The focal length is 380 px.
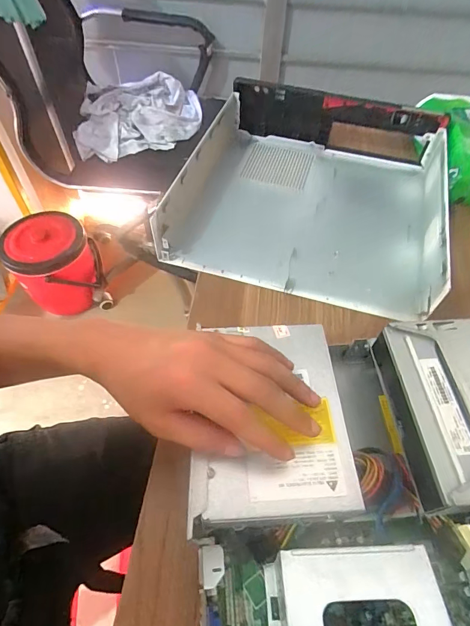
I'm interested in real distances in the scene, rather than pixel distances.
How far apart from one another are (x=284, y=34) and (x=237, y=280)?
131.3 centimetres

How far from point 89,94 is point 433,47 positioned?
3.604 feet

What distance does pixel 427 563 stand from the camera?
0.25m

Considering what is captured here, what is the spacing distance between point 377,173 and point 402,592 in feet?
1.83

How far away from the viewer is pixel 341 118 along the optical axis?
24.20 inches

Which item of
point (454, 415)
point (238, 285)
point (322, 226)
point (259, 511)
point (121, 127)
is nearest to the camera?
point (259, 511)

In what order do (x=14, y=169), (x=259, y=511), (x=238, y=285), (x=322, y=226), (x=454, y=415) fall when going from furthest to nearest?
(x=14, y=169)
(x=322, y=226)
(x=238, y=285)
(x=454, y=415)
(x=259, y=511)

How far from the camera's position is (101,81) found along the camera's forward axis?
118.7 centimetres

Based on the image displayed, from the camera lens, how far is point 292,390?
26.5 centimetres

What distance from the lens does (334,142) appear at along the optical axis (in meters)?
0.65

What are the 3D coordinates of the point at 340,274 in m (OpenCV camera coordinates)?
(0.135, -0.049, 0.483)

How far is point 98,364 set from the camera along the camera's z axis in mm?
264

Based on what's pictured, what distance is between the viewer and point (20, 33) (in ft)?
3.00

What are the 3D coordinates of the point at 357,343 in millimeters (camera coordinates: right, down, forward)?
(123, 31, 379)

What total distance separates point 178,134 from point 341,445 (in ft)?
3.29

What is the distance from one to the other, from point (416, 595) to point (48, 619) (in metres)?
0.39

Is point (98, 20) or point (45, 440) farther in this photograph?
point (98, 20)

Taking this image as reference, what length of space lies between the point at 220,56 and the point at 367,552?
1.34 m

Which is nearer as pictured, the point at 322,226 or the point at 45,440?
the point at 45,440

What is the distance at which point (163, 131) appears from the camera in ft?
3.38

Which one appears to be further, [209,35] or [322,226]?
[209,35]

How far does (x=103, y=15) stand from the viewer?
100.7cm

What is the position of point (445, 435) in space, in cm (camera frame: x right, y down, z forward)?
(15.7, 9.1, 28.1)
